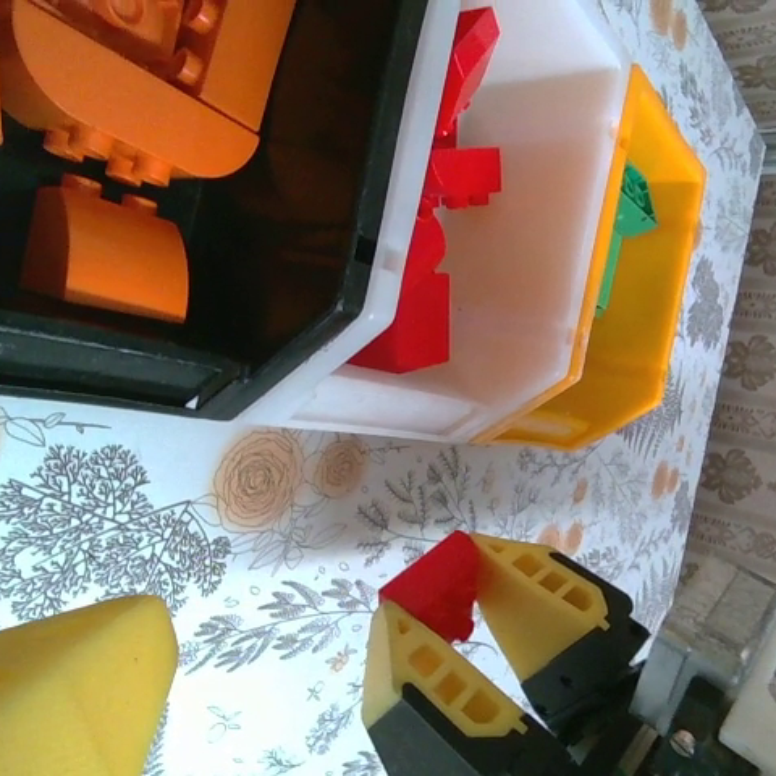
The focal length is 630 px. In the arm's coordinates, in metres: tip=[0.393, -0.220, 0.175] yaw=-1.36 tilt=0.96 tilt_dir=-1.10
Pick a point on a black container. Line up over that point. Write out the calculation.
Black container: at (282, 233)
Going straight down, the gripper lands at: (50, 438)
Error right in the image ≈ 0.050 m
Error up in the image ≈ 0.057 m
Image right, in the arm's axes = (cos(yaw), sin(yaw)) = (cos(-1.36), sin(-1.36)) = (0.209, -0.978)
Image up, in the arm's axes = (-sin(yaw), cos(yaw)) = (0.978, 0.209)
Move = error right × image right + error up × image up = 0.050 × (0.209, -0.978) + 0.057 × (0.978, 0.209) = (0.066, -0.037) m
Goal = tip + move = (0.393, -0.220) + (0.066, -0.037) = (0.459, -0.257) m
Distance to move = √(0.066² + (-0.037)²) = 0.076 m
Lined up already (within 0.02 m)? 0.076 ≥ 0.02, so no
